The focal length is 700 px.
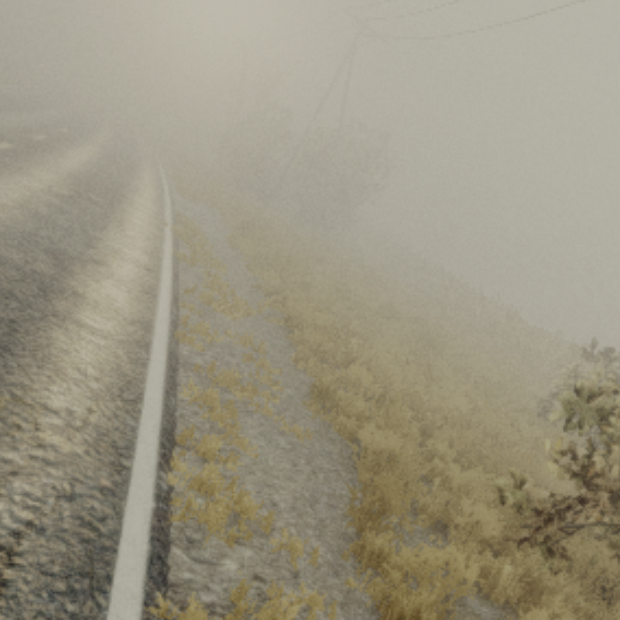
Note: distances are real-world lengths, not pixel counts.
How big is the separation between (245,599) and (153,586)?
0.67 metres

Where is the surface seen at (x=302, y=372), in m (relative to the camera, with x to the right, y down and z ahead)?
(-0.06, 0.95, 10.29)

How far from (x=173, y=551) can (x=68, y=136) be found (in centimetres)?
2307

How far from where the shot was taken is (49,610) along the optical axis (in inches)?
132

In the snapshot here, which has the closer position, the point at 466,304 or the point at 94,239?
the point at 94,239

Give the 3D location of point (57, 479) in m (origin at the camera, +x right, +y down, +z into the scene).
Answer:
(-1.52, 1.07, 4.48)

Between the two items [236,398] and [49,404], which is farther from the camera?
[236,398]

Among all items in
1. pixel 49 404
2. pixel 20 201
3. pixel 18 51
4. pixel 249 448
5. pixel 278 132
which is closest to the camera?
pixel 49 404

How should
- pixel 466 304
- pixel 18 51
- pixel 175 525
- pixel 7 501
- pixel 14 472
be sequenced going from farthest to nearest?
pixel 18 51 > pixel 466 304 > pixel 175 525 > pixel 14 472 > pixel 7 501

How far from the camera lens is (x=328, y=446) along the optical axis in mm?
7706

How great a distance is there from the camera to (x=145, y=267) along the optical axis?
11.5m

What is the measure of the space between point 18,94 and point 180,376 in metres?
30.0

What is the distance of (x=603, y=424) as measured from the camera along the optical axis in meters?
6.69

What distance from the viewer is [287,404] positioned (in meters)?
8.50

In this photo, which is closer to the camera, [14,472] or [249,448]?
[14,472]

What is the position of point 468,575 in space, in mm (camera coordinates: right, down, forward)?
(1120, 1870, 4650)

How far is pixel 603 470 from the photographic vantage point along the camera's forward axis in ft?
19.5

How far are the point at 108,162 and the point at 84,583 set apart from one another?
21.1 m

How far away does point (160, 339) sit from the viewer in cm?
829

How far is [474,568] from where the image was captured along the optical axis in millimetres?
4625

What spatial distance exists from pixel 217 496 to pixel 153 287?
226 inches
